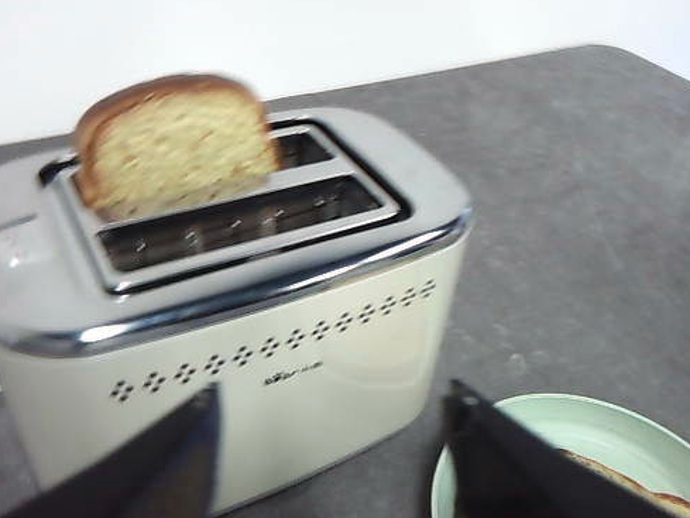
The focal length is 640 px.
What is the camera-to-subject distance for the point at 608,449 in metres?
0.44

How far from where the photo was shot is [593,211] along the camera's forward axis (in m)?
0.68

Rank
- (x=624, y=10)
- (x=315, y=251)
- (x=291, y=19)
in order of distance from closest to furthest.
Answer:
1. (x=315, y=251)
2. (x=291, y=19)
3. (x=624, y=10)

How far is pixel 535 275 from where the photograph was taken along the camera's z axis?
0.59 m

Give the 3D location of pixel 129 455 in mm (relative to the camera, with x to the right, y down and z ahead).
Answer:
(-33, 30, 97)

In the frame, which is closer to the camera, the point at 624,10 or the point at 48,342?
the point at 48,342

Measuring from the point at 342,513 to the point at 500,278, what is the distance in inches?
10.76

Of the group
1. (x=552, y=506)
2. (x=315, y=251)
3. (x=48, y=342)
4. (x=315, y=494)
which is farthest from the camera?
(x=315, y=494)

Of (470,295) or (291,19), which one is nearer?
(470,295)

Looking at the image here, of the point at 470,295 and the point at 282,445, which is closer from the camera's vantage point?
the point at 282,445

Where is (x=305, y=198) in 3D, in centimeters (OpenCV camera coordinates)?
(-2.2, -3.3, 34.8)

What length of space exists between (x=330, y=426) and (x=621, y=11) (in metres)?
0.96

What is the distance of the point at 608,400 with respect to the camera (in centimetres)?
48.4

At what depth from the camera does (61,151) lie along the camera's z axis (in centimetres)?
35.5

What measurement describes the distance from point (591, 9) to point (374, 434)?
2.877 ft

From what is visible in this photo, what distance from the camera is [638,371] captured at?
509mm

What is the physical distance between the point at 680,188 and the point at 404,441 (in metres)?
0.49

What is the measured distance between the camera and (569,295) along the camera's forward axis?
573 millimetres

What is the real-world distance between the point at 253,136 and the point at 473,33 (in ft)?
2.24

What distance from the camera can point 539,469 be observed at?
0.299 feet

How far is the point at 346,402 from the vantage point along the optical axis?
0.36 metres

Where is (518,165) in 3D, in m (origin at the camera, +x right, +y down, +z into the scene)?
(0.199, -0.107, 0.743)

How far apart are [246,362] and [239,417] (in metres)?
0.04
